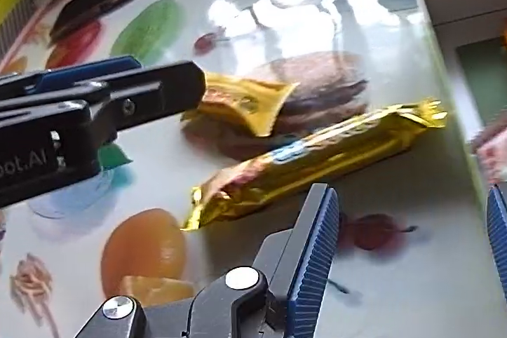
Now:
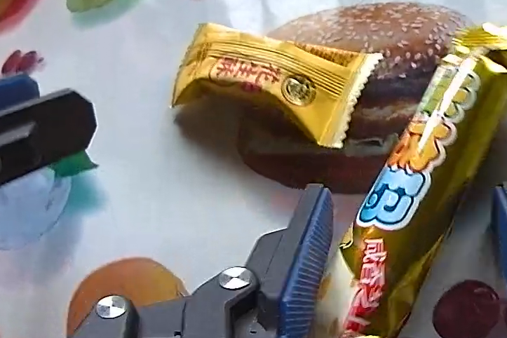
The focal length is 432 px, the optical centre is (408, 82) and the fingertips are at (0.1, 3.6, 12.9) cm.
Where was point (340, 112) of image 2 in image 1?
[270, 116]
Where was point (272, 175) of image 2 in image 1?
[237, 158]
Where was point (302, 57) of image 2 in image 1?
[251, 87]
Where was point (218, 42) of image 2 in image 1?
[207, 80]
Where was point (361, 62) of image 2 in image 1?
[287, 89]
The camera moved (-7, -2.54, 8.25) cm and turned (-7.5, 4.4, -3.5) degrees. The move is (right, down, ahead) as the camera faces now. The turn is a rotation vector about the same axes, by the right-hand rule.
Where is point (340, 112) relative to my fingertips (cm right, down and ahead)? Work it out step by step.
In image 1: (270, 116)
Lens distortion: small
Corrected for the turn = (270, 116) rotated by (7.5, -4.4, 3.5) degrees = (232, 50)
Shift in x = 232 - 340 = -108 px
Pixels from centre = 232 - 408 = -176 px
Depth = (focal length * move right - pixels from centre * move ahead) / shift = (432 * (-7) - (-176) * 8.25) / (-108) = (-3024 - (-1452)) / (-108) = -1572 / (-108) = 14.6 cm
Right of the camera = (x - centre x) * depth / focal length = (340 - 408) * 14.6 / 432 = -2.3 cm
Down from the camera = (y - centre y) * depth / focal length = (112 - 82) * 14.6 / 432 = 1.0 cm
From the fingertips = (right, down, depth) - fingertips = (-2.3, 1.0, 14.6) - (0.1, 3.6, 12.9) = (-2.4, -2.6, 1.7) cm
If I closed now, would that point be between the fingertips? no
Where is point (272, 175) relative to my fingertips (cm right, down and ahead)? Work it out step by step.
In image 1: (237, 158)
Lens distortion: large, but it mostly cancels out here
Corrected for the turn = (237, 158) rotated by (7.5, -4.4, 3.5) degrees = (197, 91)
Shift in y = 91 - 175 = -84 px
Pixels from centre = 91 - 82 = 9 px
Depth = (focal length * move down - pixels from centre * move ahead) / shift = (432 * (-2.54) - 9 * 8.25) / (-84) = (-1097.28 - 74.25) / (-84) = -1171.53 / (-84) = 13.9 cm
Right of the camera ≈ -4.6 cm
Down from the camera ≈ 3.2 cm
From the fingertips = (right, down, depth) - fingertips = (-4.6, 3.2, 13.9) - (0.1, 3.6, 12.9) = (-4.7, -0.4, 1.0) cm
If I closed now, would that point be between the fingertips? maybe
